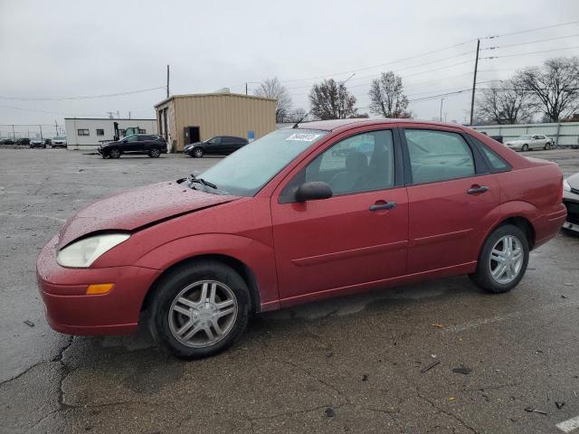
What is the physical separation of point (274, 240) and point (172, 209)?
0.73 metres

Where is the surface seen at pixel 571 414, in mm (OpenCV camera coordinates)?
(1553, 1089, 2455)

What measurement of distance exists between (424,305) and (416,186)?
1.10 metres

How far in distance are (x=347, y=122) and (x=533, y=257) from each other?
11.0ft

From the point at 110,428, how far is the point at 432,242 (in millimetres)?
2676

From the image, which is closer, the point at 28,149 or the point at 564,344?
the point at 564,344

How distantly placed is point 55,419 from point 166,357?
0.78 metres

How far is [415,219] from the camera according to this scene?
357cm

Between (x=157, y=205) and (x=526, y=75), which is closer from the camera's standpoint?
(x=157, y=205)

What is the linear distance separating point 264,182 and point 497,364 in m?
2.02

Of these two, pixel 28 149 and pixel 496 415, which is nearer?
pixel 496 415

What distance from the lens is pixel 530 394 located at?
8.66ft

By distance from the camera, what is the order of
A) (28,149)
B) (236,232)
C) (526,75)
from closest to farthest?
1. (236,232)
2. (28,149)
3. (526,75)

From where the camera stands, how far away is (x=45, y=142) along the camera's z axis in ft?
188

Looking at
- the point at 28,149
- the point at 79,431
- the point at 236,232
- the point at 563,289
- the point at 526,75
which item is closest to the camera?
the point at 79,431

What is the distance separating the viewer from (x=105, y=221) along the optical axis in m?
3.01

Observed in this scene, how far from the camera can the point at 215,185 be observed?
3586 mm

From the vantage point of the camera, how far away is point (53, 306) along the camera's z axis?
9.05ft

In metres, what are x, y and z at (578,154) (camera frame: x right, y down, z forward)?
(19.96, -4.34, 30.77)

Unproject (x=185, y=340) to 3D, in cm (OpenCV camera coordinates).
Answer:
(-70, 83, 298)

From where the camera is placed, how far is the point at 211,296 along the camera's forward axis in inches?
118

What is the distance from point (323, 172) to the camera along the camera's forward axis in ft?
11.2

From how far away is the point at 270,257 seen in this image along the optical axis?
311 centimetres
